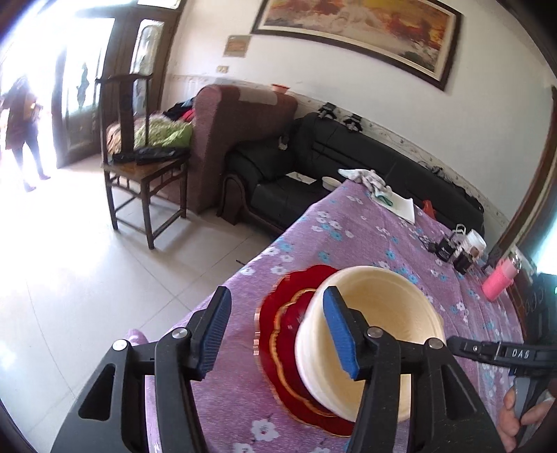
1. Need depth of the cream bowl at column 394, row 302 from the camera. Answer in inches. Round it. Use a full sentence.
The cream bowl at column 394, row 302 is at a depth of 7 in.
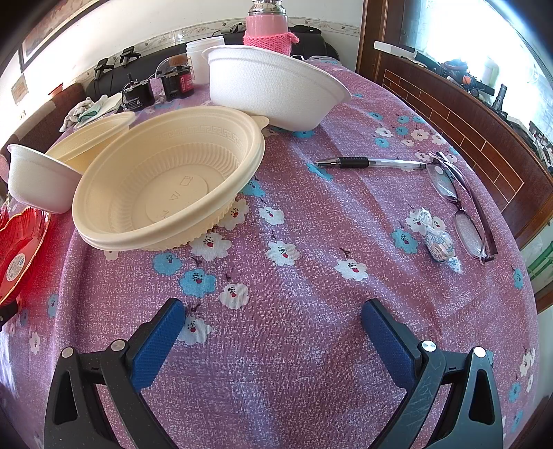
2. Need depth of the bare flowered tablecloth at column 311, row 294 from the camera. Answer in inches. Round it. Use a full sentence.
The bare flowered tablecloth at column 311, row 294 is at a depth of 5 in.
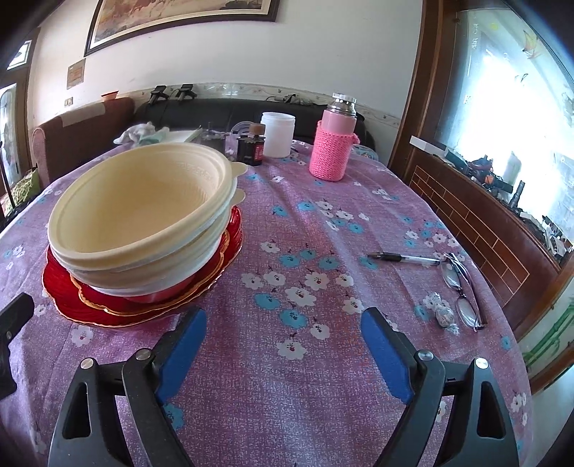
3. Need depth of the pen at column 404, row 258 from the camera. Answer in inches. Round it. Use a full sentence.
The pen at column 404, row 258 is at a depth of 11 in.
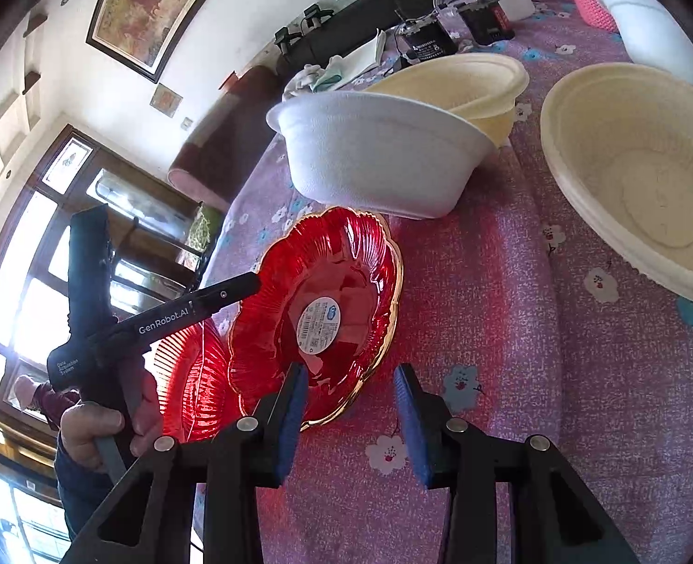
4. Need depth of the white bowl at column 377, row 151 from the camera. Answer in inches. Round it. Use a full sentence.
The white bowl at column 377, row 151 is at a depth of 4 in.
